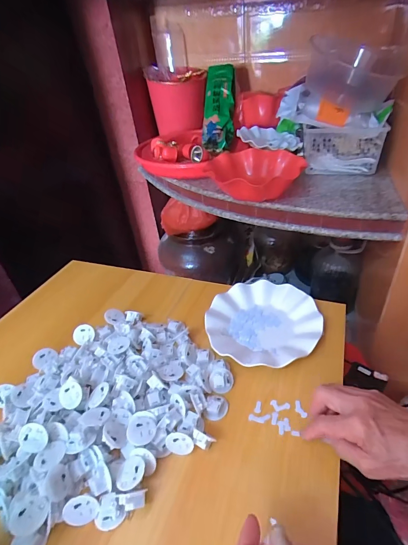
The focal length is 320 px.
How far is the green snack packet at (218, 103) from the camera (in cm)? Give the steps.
Edge pixels: (219, 64), (217, 154)
True span ≈ 27.3 cm
Apparent span = √((219 − 217)² + (154 − 64)²) = 90 px
Depth = focal length × true span ÷ apparent span = 320 × 27.3 ÷ 90 = 97.1 cm
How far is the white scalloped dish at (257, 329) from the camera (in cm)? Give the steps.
Edge pixels: (204, 323), (323, 323)
True span ≈ 19.7 cm
Apparent span = 323 − 204 = 119 px
Depth = focal length × true span ÷ apparent span = 320 × 19.7 ÷ 119 = 53.0 cm
